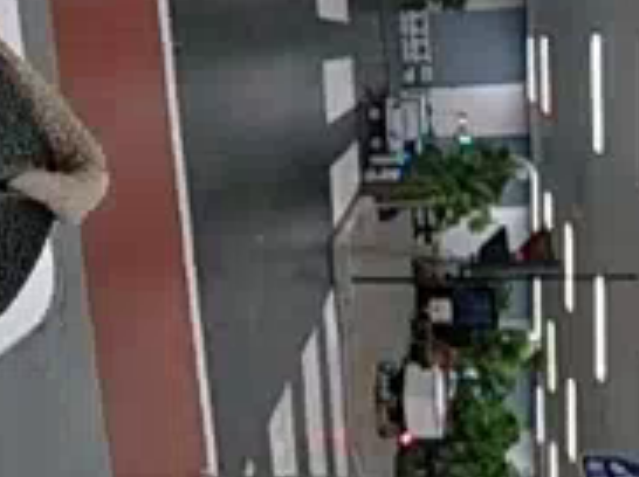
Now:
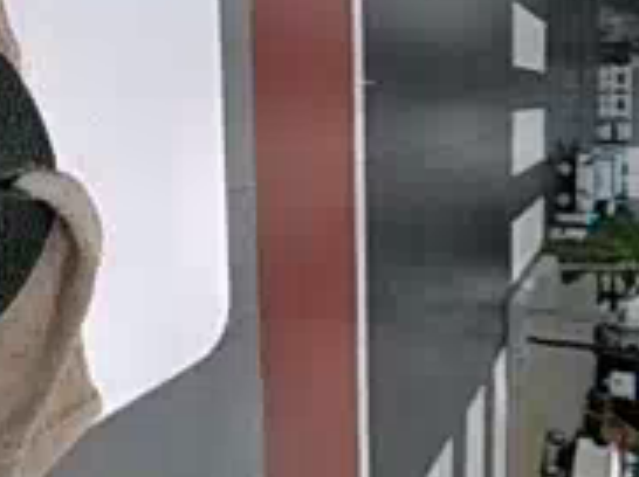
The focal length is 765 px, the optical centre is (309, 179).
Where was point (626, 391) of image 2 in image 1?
[444, 315]
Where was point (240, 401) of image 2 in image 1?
[74, 374]
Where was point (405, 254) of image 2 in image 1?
[229, 209]
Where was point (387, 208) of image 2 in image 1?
[207, 166]
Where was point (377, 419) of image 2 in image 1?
[215, 372]
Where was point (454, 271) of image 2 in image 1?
[278, 220]
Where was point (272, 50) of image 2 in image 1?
[73, 13]
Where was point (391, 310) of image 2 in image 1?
[220, 265]
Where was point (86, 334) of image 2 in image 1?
out of view
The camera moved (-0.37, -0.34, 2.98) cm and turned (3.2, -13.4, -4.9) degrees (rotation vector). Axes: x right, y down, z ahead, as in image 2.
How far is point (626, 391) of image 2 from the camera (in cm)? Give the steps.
In image 1: (444, 315)
Lens distortion: small
With the camera's turn undone = (444, 315) rotated by (-3.2, 13.4, 4.9) degrees = (627, 391)
Disparity in x = 627 - 626 = 1 px, too small to triangulate
Depth: about 1292.5 cm
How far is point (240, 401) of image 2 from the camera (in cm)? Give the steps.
In image 1: (74, 374)
Lens distortion: small
With the camera's turn undone = (74, 374) rotated by (-3.2, 13.4, 4.9) degrees = (241, 398)
Disparity in y = 398 - 401 = -3 px, too small to triangulate
Depth: about 235.9 cm
